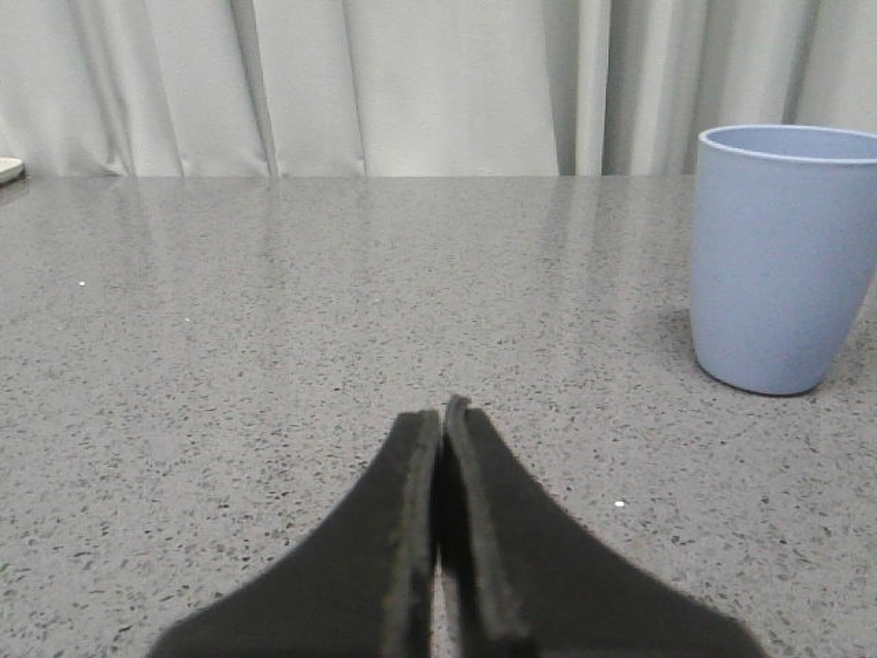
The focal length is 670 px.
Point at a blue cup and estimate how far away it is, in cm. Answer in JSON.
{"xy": [784, 233], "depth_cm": 25.5}
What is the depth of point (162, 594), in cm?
19.7
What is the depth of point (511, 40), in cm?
62.3
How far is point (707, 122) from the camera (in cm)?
69.5
